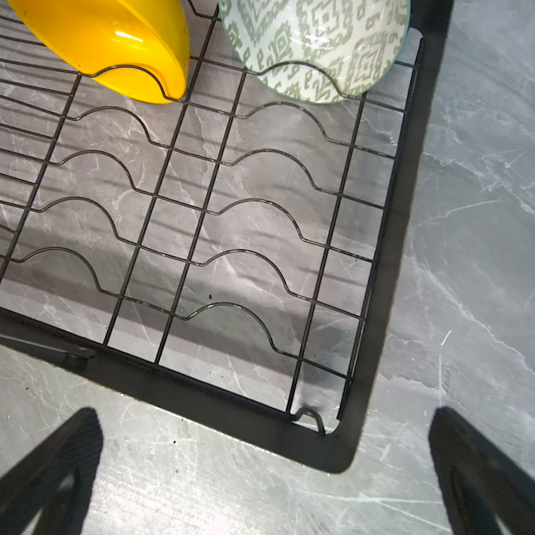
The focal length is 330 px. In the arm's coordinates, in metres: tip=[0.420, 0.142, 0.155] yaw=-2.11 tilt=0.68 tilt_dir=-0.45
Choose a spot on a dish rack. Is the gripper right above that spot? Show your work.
Dish rack: at (45, 213)
Going straight down, the gripper lands at: (280, 357)
Error right in the image ≈ -0.187 m
Error up in the image ≈ 0.104 m
Image right, in the arm's axes = (cos(yaw), sin(yaw)) = (cos(-2.11), sin(-2.11)) = (-0.513, -0.858)
Image up, in the arm's axes = (-sin(yaw), cos(yaw)) = (0.858, -0.513)
Move = error right × image right + error up × image up = -0.187 × (-0.513, -0.858) + 0.104 × (0.858, -0.513) = (0.185, 0.107) m
New position = tip + move = (0.420, 0.142) + (0.185, 0.107) = (0.605, 0.249) m
Length of the move = √(0.185² + 0.107²) = 0.214 m
Lined up (within 0.02 m)? 0.214 ≥ 0.02, so no
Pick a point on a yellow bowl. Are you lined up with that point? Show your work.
Yellow bowl: at (99, 7)
Going straight down, the gripper lands at: (280, 357)
Error right in the image ≈ -0.126 m
Error up in the image ≈ 0.232 m
Image right, in the arm's axes = (cos(yaw), sin(yaw)) = (cos(-2.11), sin(-2.11)) = (-0.513, -0.858)
Image up, in the arm's axes = (-sin(yaw), cos(yaw)) = (0.858, -0.513)
Move = error right × image right + error up × image up = -0.126 × (-0.513, -0.858) + 0.232 × (0.858, -0.513) = (0.264, -0.011) m
New position = tip + move = (0.420, 0.142) + (0.264, -0.011) = (0.684, 0.131) m
Length of the move = √(0.264² + (-0.011)²) = 0.264 m
Lined up (within 0.02 m)? 0.264 ≥ 0.02, so no
